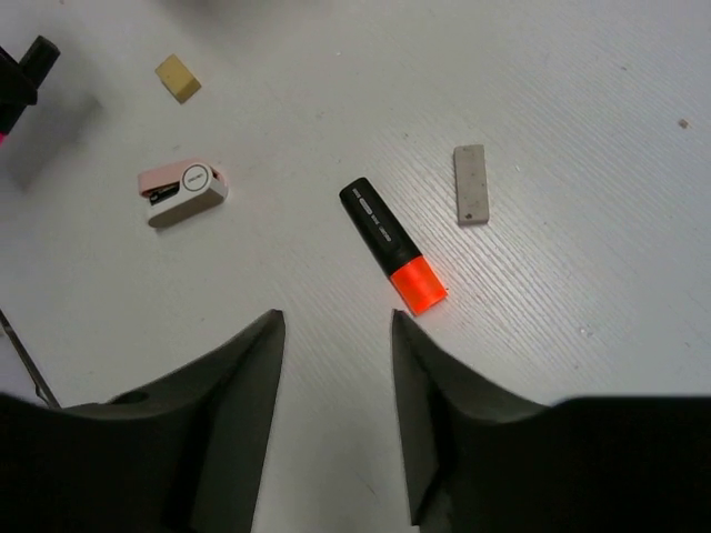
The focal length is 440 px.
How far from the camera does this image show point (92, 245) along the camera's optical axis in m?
0.357

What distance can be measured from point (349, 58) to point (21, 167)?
304 mm

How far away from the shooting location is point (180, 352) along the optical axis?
32.9 centimetres

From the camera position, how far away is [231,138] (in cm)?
34.9

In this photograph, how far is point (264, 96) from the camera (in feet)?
1.147

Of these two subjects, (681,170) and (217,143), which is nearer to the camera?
(681,170)

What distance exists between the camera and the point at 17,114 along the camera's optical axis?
323mm

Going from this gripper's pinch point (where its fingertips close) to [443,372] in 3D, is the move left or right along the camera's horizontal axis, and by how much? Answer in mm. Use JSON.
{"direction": "right", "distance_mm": 25}

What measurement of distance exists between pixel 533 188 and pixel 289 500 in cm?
27.5

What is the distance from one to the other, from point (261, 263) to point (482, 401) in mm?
272

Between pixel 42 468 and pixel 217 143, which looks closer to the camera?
pixel 42 468

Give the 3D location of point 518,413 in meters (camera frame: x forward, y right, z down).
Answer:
(0.066, 0.025, 0.021)

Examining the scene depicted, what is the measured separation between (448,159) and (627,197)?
0.402ft

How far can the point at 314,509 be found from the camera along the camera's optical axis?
0.969ft

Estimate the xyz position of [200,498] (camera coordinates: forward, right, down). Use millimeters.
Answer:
(73, -26, 38)

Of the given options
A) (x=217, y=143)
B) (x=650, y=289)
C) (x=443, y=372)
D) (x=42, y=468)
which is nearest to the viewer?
(x=42, y=468)

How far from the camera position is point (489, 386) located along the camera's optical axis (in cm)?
8.5

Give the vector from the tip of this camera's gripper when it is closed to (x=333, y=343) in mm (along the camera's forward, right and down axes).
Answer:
(161, -9, 34)

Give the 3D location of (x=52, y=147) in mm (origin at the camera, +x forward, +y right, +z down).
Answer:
(379, -267, -111)

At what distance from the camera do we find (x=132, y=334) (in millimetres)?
339

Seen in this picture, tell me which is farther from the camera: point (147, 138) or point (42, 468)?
point (147, 138)

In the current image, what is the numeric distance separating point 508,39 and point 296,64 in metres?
0.164

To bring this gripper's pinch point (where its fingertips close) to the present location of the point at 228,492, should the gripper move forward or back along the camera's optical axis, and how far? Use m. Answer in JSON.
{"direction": "back", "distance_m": 0.061}

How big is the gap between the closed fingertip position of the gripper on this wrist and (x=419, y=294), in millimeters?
149

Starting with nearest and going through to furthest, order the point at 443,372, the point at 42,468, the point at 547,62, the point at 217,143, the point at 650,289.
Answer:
1. the point at 42,468
2. the point at 443,372
3. the point at 650,289
4. the point at 547,62
5. the point at 217,143

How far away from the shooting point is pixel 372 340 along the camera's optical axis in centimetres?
30.5

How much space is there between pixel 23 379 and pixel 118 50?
0.291 m
